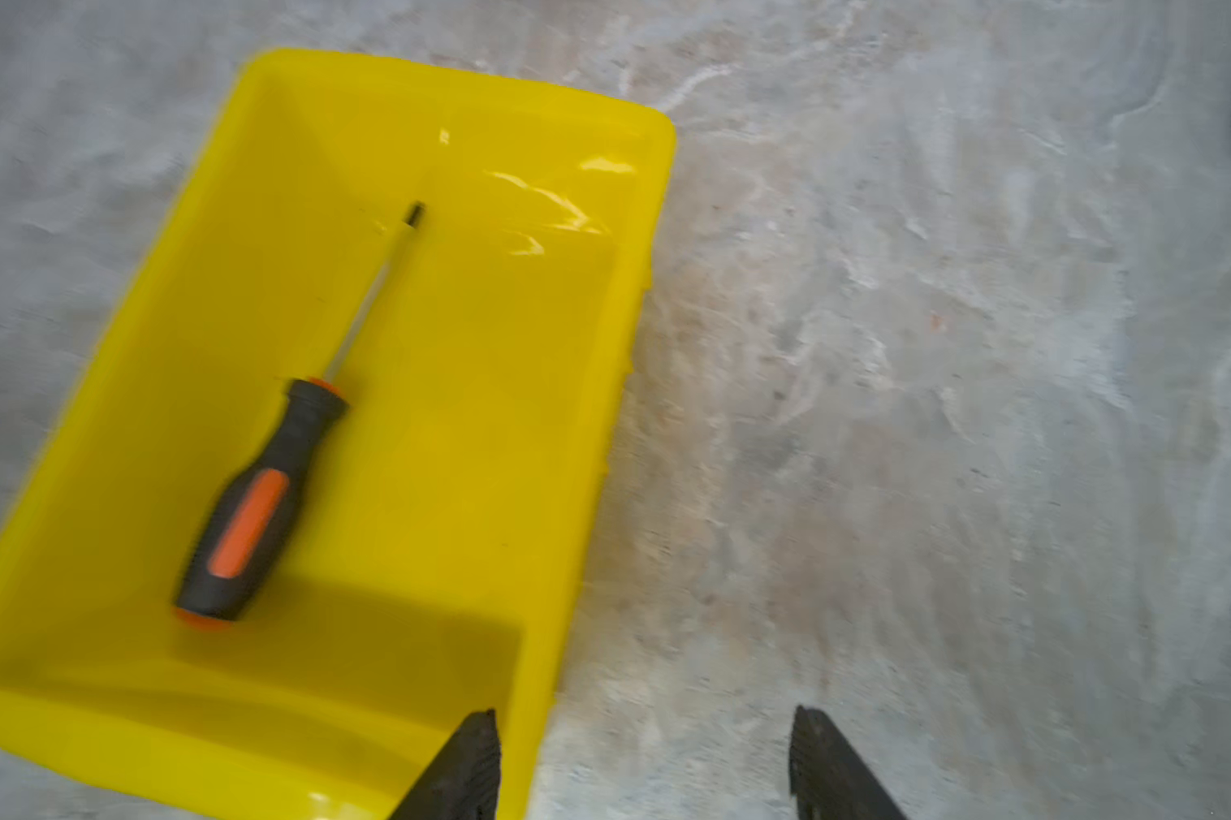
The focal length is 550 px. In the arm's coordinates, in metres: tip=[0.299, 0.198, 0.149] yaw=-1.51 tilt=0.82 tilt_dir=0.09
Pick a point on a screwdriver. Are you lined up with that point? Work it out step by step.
Screwdriver: at (297, 420)
Going straight down, the gripper lands at: (667, 666)
Offset right in the image ~ -0.158 m
Offset up in the image ~ 0.090 m
Image right, in the arm's axes = (cos(yaw), sin(yaw)) = (cos(-1.51), sin(-1.51)) = (0.061, -0.998)
Image up, in the arm's axes = (-sin(yaw), cos(yaw)) = (0.998, 0.061)
Move = offset right * image right + offset up * image up = -0.158 * (0.061, -0.998) + 0.090 * (0.998, 0.061) = (0.080, 0.163) m
Goal = tip + move = (0.299, 0.198) + (0.080, 0.163) = (0.379, 0.361) m
Length of the move = sqrt(0.080**2 + 0.163**2) = 0.182 m
Lined up (within 0.02 m)? 0.182 >= 0.02, so no
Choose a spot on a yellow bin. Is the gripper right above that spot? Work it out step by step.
Yellow bin: at (465, 413)
Going straight down, the gripper lands at: (667, 666)
Offset right in the image ~ -0.096 m
Offset up in the image ~ 0.102 m
Image right, in the arm's axes = (cos(yaw), sin(yaw)) = (cos(-1.51), sin(-1.51)) = (0.061, -0.998)
Image up, in the arm's axes = (-sin(yaw), cos(yaw)) = (0.998, 0.061)
Move = offset right * image right + offset up * image up = -0.096 * (0.061, -0.998) + 0.102 * (0.998, 0.061) = (0.096, 0.102) m
Goal = tip + move = (0.299, 0.198) + (0.096, 0.102) = (0.395, 0.300) m
Length of the move = sqrt(0.096**2 + 0.102**2) = 0.140 m
Lined up (within 0.02 m)? 0.140 >= 0.02, so no
